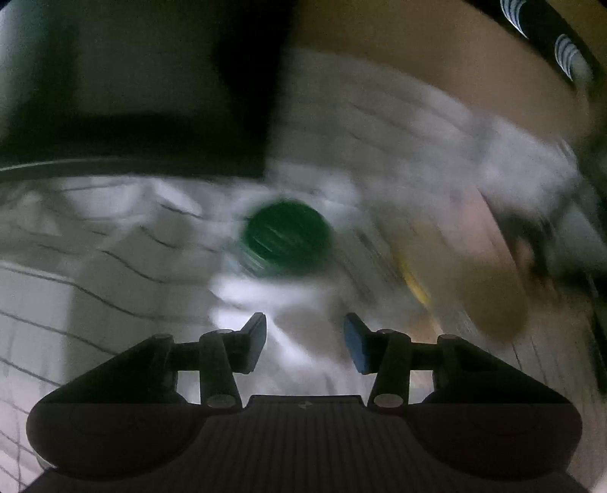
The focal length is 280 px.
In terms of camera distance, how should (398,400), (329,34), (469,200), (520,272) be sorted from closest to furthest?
1. (398,400)
2. (329,34)
3. (520,272)
4. (469,200)

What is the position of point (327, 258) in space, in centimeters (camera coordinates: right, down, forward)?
(1.6, 0.5, 19.8)

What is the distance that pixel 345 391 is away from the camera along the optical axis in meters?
0.198

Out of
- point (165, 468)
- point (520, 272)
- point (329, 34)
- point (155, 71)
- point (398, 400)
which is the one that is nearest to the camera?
point (165, 468)

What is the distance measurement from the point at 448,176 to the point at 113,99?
1.366 ft

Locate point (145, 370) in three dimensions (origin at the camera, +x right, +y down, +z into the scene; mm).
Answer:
(-44, 34, 65)

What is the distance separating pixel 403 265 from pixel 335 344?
112mm

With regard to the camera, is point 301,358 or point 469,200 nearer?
point 301,358

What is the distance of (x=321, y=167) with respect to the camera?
296 millimetres

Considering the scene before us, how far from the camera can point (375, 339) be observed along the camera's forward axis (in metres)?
0.097

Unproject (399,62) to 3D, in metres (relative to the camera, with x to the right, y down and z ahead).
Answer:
(0.112, -0.222, 0.267)

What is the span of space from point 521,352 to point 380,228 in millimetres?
236

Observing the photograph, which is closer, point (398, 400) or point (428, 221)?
point (398, 400)

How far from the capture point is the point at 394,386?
0.065 metres

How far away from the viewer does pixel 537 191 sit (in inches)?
14.58

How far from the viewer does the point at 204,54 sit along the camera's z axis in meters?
0.140

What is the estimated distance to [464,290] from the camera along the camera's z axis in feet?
0.548

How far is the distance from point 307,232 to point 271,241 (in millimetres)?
27

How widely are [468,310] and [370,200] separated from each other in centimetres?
19.3

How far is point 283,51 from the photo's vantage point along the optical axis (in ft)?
0.486

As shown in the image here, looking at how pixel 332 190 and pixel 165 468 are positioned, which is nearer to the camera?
pixel 165 468

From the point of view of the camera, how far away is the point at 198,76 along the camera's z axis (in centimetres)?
15.1

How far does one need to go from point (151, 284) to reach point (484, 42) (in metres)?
0.473
